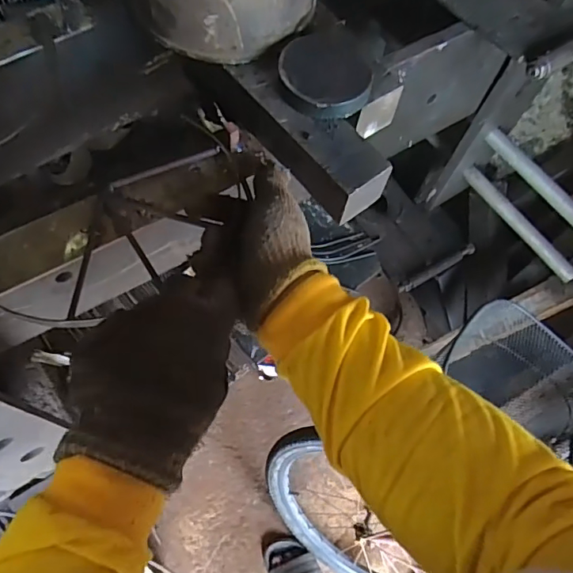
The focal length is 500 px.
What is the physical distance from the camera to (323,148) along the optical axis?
1.328 ft

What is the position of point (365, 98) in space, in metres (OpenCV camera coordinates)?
(0.067, -0.159, 0.422)

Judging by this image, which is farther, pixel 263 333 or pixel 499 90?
pixel 499 90

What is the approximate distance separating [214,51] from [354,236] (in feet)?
2.25

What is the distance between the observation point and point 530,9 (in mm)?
546

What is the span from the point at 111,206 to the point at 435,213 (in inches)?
40.34

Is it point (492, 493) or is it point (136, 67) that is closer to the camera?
point (492, 493)

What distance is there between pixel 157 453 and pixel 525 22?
559mm

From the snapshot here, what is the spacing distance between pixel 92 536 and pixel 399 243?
901 millimetres

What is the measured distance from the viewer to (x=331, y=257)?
104.6cm

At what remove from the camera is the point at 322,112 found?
16.39 inches

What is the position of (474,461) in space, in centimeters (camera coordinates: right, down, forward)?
(10.7, 10.0, 28.5)

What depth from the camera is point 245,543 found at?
1.18m

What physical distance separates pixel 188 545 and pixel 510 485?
109.4cm

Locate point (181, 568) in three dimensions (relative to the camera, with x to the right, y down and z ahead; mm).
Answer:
(-244, 655, 1157)

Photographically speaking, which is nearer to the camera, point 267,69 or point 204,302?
point 204,302

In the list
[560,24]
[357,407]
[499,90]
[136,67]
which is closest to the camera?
[357,407]

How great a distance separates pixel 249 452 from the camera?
125.5 centimetres

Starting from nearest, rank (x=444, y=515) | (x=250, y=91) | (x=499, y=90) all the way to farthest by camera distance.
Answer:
1. (x=444, y=515)
2. (x=250, y=91)
3. (x=499, y=90)

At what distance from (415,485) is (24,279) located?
0.32 meters

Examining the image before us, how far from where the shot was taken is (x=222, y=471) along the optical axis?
1.25 m

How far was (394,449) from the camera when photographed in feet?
1.00

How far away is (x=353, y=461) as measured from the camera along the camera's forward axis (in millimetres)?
326
